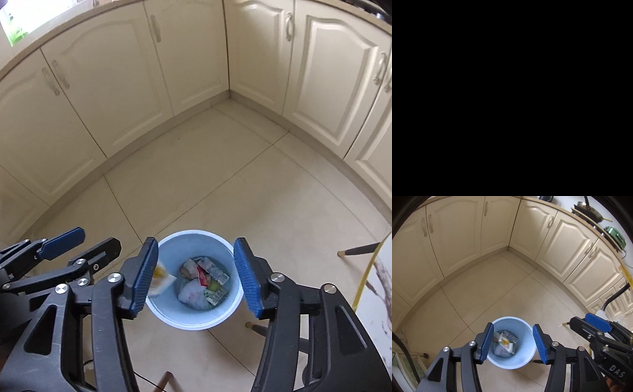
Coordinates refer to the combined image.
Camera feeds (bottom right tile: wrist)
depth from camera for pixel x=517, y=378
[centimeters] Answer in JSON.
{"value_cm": 50.3}

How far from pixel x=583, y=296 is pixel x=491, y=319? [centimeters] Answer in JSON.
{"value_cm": 97.0}

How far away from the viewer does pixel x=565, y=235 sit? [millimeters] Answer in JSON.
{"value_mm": 613}

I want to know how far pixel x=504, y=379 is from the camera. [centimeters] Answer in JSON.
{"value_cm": 48.2}

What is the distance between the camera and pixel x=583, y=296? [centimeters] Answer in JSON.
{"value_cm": 84.3}

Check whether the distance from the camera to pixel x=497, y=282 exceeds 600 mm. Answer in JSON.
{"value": true}

